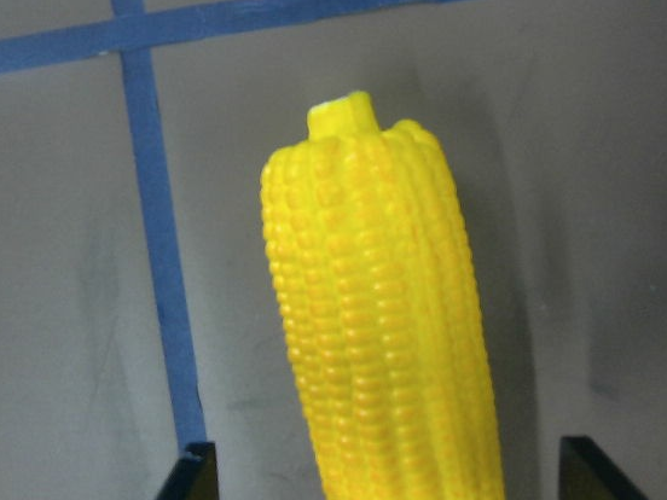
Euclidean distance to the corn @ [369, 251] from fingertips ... 2.6 inches
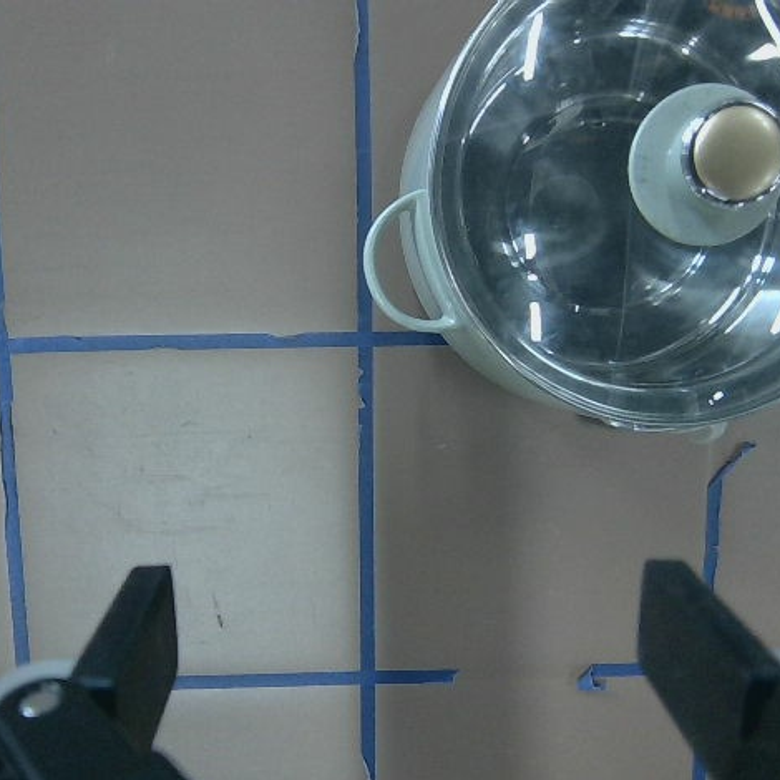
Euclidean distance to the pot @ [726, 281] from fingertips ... 14.5 inches
